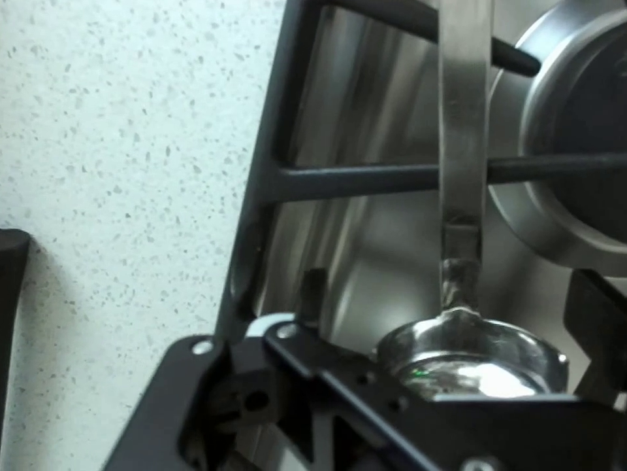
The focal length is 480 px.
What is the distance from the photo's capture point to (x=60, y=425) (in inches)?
11.52

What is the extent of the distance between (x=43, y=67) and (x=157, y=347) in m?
0.15

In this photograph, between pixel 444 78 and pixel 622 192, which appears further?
pixel 622 192

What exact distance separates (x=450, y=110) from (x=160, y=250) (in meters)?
0.16

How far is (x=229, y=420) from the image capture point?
0.12 meters

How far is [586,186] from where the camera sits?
0.18 meters

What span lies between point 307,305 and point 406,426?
0.189 ft

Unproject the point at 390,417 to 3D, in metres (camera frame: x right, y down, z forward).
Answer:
(0.013, 0.031, 0.081)

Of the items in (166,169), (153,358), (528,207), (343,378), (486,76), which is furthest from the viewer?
(153,358)

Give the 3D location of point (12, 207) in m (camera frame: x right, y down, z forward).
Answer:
(-0.153, -0.014, 0.260)

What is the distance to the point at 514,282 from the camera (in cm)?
22.3

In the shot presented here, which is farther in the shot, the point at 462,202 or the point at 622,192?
the point at 622,192

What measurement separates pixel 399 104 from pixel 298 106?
0.05m

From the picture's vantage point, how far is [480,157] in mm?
146

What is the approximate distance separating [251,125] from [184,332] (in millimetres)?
113

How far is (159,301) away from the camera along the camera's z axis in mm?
255

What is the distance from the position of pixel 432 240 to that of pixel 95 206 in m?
0.17

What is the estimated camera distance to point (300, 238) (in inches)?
8.86

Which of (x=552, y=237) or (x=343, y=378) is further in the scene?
(x=552, y=237)

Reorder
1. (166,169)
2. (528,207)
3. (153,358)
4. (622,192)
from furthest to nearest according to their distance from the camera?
1. (153,358)
2. (166,169)
3. (528,207)
4. (622,192)

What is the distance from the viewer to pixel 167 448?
8.3 cm

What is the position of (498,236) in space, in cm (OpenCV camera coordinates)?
(8.7, 0.0, 21.9)

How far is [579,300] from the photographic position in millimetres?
143
